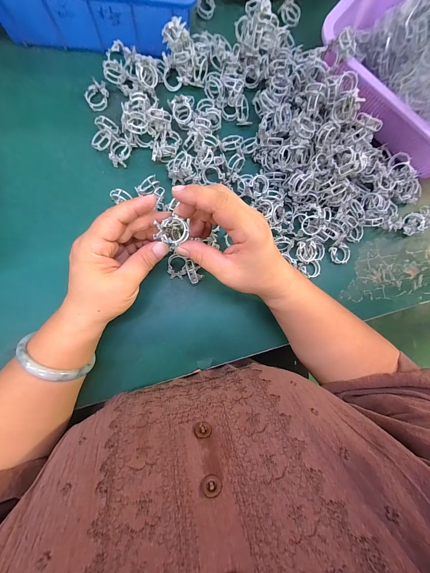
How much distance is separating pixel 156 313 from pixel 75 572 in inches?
8.19

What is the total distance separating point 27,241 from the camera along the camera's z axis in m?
0.291

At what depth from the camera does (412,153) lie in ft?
1.064

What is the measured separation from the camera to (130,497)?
0.150m

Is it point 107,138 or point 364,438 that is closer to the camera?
point 364,438

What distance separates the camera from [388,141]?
13.19 inches

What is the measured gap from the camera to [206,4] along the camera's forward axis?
13.31 inches

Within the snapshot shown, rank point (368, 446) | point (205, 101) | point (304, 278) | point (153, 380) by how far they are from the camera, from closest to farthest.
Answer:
point (368, 446)
point (304, 278)
point (153, 380)
point (205, 101)

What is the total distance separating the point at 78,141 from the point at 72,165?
0.033m

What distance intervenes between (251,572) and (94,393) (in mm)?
218

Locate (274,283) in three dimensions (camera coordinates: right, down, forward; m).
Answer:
(0.056, -0.003, 0.225)

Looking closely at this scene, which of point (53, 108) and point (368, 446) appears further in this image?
point (53, 108)

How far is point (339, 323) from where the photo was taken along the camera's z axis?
0.256 m

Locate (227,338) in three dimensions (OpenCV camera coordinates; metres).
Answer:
(0.016, 0.065, 0.303)

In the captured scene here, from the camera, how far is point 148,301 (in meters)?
0.296

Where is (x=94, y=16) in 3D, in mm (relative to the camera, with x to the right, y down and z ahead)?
(-141, -316, 280)

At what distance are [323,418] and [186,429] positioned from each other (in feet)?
0.356

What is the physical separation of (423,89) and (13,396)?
0.538 m

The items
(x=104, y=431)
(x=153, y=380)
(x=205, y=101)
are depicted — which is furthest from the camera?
(x=205, y=101)

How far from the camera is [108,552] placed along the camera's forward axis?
130 mm

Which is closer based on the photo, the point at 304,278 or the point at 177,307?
the point at 304,278

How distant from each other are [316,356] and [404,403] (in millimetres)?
82

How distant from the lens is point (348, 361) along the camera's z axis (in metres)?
0.258
